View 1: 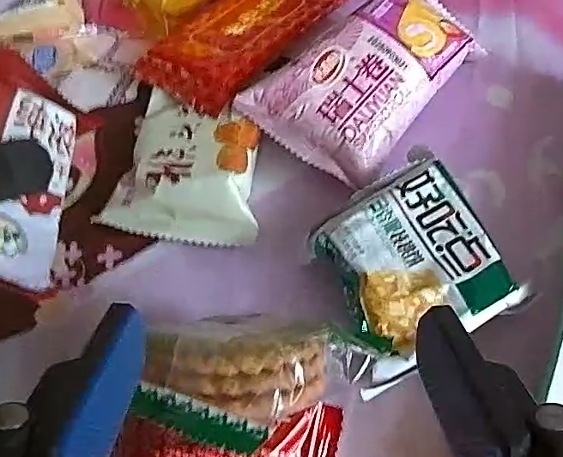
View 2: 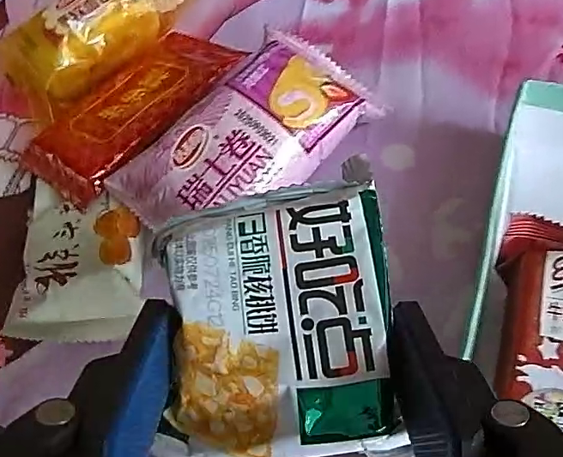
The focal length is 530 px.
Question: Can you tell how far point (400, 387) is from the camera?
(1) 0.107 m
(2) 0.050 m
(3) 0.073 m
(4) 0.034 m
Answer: 1

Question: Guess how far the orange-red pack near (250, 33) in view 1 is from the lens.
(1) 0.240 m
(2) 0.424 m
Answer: 1

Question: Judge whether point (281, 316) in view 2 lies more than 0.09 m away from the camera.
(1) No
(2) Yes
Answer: 2

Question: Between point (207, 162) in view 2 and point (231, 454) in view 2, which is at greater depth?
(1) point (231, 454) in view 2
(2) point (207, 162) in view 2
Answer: 2

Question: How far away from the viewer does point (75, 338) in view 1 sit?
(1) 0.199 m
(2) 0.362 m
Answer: 1

